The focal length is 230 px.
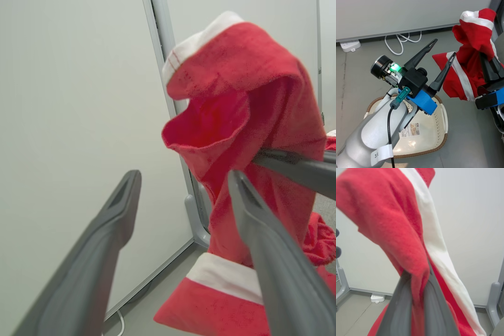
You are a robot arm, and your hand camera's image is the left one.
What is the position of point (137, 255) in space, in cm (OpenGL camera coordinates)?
(-8.8, -25.7, -68.8)

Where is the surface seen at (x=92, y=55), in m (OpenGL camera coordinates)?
(-0.169, 0.255, -0.520)

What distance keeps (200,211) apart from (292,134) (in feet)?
2.444

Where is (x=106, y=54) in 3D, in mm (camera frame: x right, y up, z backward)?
(-144, 265, -537)

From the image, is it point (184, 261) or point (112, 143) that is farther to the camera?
point (184, 261)

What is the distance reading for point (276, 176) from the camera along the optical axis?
0.472 feet

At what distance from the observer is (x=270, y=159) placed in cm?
13.4

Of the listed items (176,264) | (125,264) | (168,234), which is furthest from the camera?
(176,264)

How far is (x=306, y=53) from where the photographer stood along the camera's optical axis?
1166 mm

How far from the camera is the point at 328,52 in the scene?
1233 millimetres

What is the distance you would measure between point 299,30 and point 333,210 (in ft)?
3.704

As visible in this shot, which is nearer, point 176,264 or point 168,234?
point 168,234

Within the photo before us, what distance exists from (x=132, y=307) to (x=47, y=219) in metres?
0.408

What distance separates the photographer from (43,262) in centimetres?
53.0

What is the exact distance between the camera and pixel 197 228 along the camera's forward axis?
0.823m

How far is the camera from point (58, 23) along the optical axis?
469 millimetres

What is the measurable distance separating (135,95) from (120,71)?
67 mm

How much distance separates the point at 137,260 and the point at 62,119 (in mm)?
443

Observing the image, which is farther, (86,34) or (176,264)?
(176,264)

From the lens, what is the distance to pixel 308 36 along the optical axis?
3.765ft

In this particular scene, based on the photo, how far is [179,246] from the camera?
0.796 meters

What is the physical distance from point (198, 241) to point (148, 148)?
39.1 cm

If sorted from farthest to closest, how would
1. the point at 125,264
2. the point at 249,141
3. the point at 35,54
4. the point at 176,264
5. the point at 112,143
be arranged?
the point at 176,264 > the point at 125,264 > the point at 112,143 > the point at 35,54 > the point at 249,141
